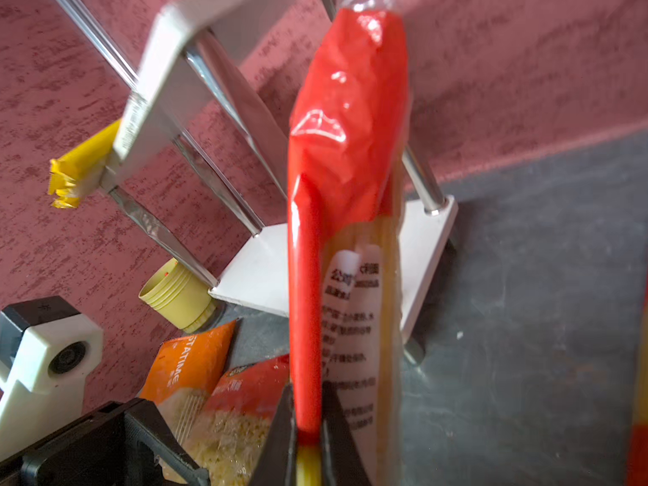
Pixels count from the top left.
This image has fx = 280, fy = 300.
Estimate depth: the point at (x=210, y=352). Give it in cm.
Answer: 50.0 cm
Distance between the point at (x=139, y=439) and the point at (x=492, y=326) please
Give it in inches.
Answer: 12.5 in
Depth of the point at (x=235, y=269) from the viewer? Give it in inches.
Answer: 24.6 in
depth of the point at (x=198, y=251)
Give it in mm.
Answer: 825 mm
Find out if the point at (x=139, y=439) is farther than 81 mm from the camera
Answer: Yes
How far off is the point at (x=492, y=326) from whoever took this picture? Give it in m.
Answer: 0.299 m
